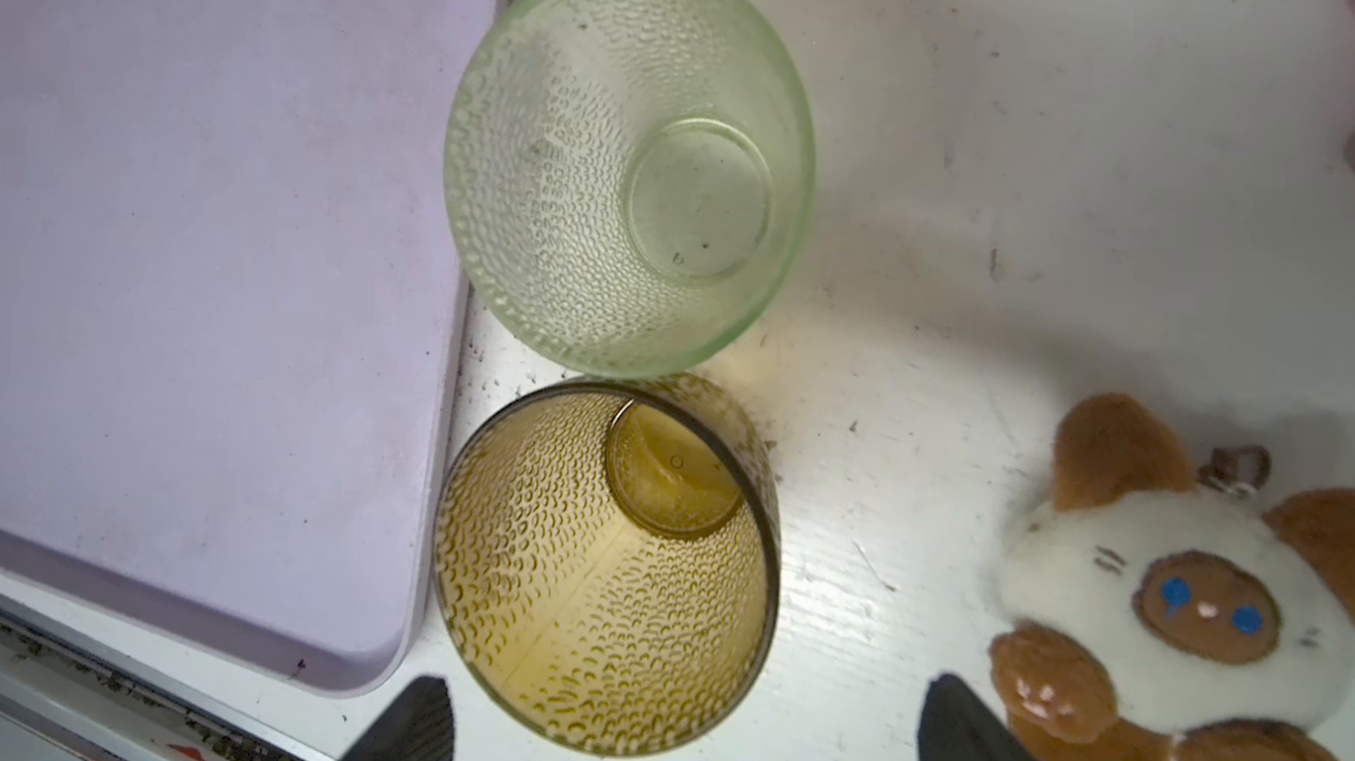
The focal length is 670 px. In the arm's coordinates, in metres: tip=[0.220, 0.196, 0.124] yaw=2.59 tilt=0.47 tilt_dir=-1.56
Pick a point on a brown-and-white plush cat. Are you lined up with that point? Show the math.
Brown-and-white plush cat: at (1182, 617)
Going straight down, the gripper lands at: (777, 474)
Gap right in the picture ≈ 0.096 m
Gap up in the picture ≈ -0.015 m
Picture right, in the arm's axes = (cos(yaw), sin(yaw)) = (cos(2.59), sin(2.59)) = (-0.852, 0.524)
Picture up, in the arm's axes = (-sin(yaw), cos(yaw)) = (-0.524, -0.852)
Move = gap right × picture right + gap up × picture up = 0.096 × (-0.852, 0.524) + (-0.015) × (-0.524, -0.852) = (-0.074, 0.063) m
Target = tip + move = (0.220, 0.196) + (-0.074, 0.063) = (0.146, 0.259) m
Length of the move = √((-0.074)² + 0.063²) = 0.097 m
Lined up (within 0.02 m)? 0.097 ≥ 0.02, so no
